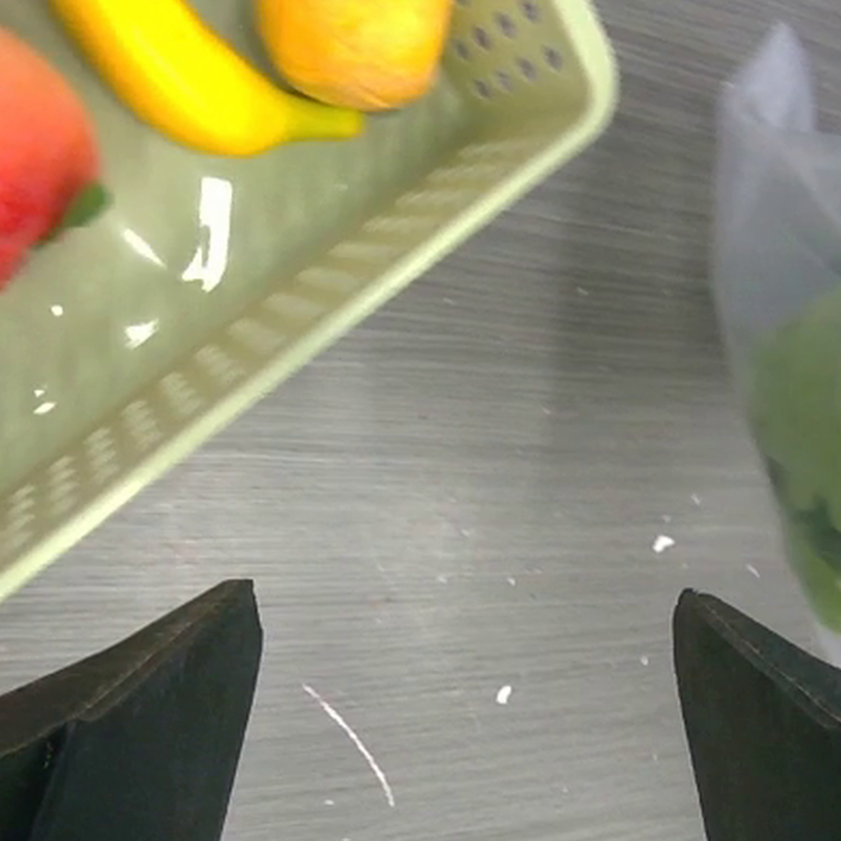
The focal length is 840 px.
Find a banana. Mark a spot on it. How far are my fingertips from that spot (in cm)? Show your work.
Where the fingertips would meet: pixel (464, 602), depth: about 14.9 cm
Banana: pixel (172, 71), depth: about 24.5 cm
Ahead = object depth - fingertip depth = 24.5 - 14.9 = 9.6 cm
Right of the fingertips: about -8.7 cm
Down from the fingertips: about -14.5 cm
Straight-line distance = sqrt(ahead^2 + right^2 + down^2) = sqrt(9.6^2 + (-8.7)^2 + (-14.5)^2) = 19.4 cm
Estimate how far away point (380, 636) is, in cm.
36.6
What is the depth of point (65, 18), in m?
0.244
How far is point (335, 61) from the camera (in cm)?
25.1
